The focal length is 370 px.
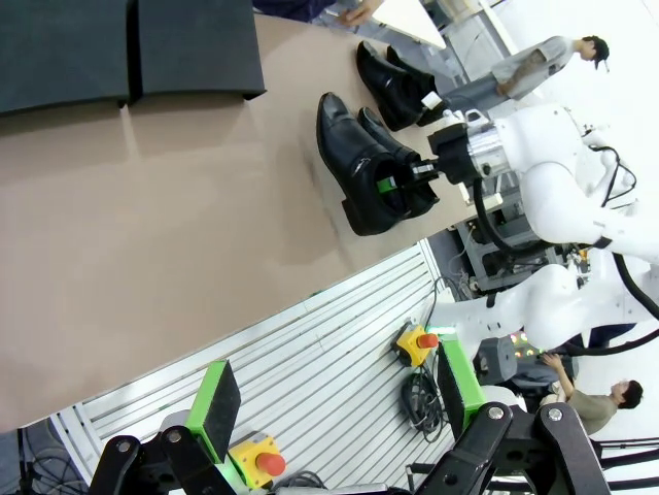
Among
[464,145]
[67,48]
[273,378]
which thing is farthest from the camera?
[273,378]

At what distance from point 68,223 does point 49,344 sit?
0.492ft

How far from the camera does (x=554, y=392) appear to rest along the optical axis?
2.250 m

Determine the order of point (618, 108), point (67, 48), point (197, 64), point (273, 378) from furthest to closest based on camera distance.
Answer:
1. point (618, 108)
2. point (273, 378)
3. point (197, 64)
4. point (67, 48)

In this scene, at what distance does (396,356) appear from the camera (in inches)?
36.10

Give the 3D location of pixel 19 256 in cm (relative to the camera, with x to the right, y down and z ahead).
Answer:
(-36.7, 0.3, 32.9)

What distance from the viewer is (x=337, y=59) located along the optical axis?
83.0 cm

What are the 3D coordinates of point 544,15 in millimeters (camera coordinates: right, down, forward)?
(2189, -2439, 2819)

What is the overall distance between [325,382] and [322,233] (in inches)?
12.49

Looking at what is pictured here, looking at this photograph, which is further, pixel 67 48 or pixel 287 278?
pixel 287 278

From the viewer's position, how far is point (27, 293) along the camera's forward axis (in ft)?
1.079

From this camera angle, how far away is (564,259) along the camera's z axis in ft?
8.044

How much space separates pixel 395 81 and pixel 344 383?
712mm

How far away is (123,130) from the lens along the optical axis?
453mm

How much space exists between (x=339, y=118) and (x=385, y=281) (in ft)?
1.506

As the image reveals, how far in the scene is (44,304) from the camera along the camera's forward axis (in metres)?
0.341

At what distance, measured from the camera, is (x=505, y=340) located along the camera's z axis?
2149 mm

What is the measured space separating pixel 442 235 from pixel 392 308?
190.3 centimetres

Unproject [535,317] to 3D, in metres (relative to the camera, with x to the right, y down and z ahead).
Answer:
(0.476, 0.146, 0.770)

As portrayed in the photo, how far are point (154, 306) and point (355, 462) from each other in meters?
0.576

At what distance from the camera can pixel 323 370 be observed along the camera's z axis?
29.75 inches

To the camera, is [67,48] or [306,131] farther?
[306,131]

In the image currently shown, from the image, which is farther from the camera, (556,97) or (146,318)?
(556,97)
